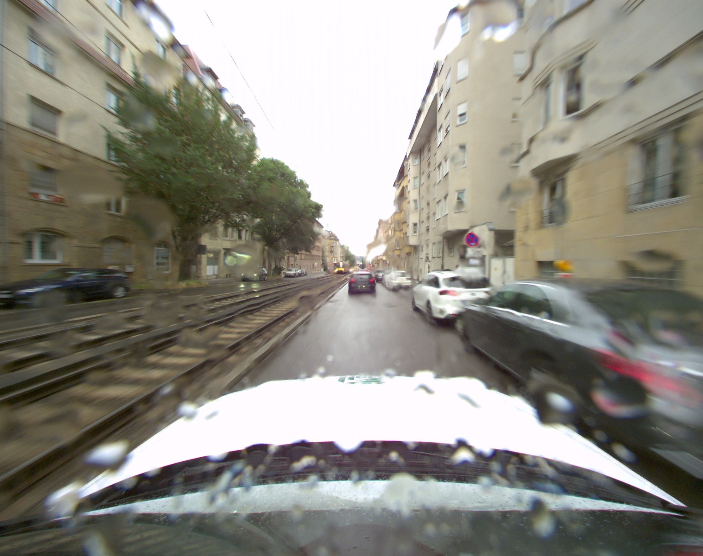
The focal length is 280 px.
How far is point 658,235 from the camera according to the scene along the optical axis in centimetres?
602

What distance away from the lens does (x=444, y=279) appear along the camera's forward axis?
7572mm

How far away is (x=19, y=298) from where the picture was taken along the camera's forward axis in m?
10.3

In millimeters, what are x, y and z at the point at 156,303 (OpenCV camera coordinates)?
(-8435, 1065, 12457)

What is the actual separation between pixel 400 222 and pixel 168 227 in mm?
36272

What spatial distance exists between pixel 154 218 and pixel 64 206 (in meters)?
6.72

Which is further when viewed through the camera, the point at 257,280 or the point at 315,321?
the point at 257,280

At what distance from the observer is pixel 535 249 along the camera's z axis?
10.4 metres

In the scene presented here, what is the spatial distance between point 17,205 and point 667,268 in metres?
24.1

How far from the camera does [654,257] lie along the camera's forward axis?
612 centimetres

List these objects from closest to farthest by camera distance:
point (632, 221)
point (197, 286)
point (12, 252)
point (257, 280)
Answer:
point (632, 221) < point (12, 252) < point (197, 286) < point (257, 280)

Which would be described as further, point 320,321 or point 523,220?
point 523,220

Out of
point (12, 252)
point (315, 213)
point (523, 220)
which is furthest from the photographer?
point (315, 213)

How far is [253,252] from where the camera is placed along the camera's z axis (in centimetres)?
4248

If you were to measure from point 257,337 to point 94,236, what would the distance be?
693 inches

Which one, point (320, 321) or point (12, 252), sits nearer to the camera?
point (320, 321)

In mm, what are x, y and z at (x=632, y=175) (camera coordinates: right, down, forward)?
(7096, -2553, 6913)

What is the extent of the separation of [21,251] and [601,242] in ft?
77.1

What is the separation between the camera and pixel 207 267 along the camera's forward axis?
30.5 metres

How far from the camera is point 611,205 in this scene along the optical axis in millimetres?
7182

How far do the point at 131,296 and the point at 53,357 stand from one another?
37.0 feet

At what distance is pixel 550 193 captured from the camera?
10272 mm

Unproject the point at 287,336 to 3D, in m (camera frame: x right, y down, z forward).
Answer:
(-1.45, 1.29, 6.46)
